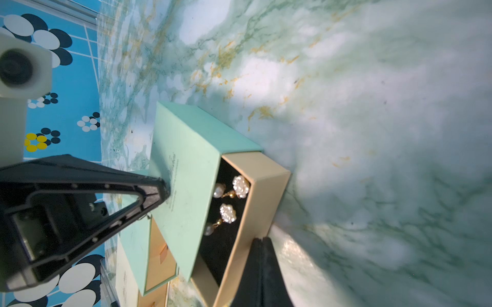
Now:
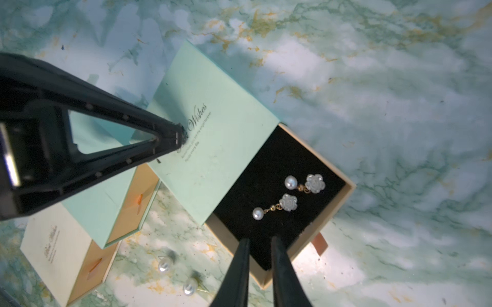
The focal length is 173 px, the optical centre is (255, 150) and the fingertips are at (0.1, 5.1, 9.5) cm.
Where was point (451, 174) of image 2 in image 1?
out of view
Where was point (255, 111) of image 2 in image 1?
[203, 150]
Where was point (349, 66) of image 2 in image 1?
[315, 57]
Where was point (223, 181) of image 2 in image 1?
[194, 229]
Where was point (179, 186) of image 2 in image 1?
[170, 237]
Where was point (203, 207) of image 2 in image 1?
[187, 259]
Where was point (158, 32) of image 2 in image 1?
[168, 99]
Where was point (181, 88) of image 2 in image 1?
[162, 144]
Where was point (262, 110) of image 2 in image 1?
[206, 147]
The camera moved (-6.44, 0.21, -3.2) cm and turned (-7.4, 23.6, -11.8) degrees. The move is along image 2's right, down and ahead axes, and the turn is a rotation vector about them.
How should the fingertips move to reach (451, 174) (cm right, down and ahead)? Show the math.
Same point in image 1: out of view, so can't triangulate
Depth ≈ 11.0 cm
Right of the camera = (x - centre x) × depth / focal length = (451 - 255) × 11.0 / 173 = 12.5 cm
Down from the camera = (y - centre y) × depth / focal length = (174 - 150) × 11.0 / 173 = 1.5 cm
From the fingertips = (right, down, depth) - fingertips = (12.5, 1.5, 11.0) - (0.1, 5.1, 9.5) = (12.4, -3.6, 1.5) cm
If I closed now, would that point be between the fingertips? no
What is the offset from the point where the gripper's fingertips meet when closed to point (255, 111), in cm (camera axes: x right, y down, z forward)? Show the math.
Same point in image 1: (203, 150)
Lens distortion: small
Corrected for the turn = (203, 150) rotated by (7.4, -23.6, 11.8) degrees = (111, 102)
Parallax in x = 111 - 255 = -144 px
Pixels from centre = 111 - 255 = -144 px
Depth = (focal length × move right - pixels from centre × move ahead) / parallax = (173 × (-6.44) - (-144) × (-3.2)) / (-144) = (-1114.12 - 460.8) / (-144) = -1574.92 / (-144) = 10.9 cm
Right of the camera ≈ 0.0 cm
Down from the camera ≈ -2.3 cm
From the fingertips = (right, down, depth) - fingertips = (0.0, -2.3, 10.9) - (0.1, 5.1, 9.5) = (-0.1, -7.4, 1.4) cm
If I closed now, would that point be between the fingertips? no
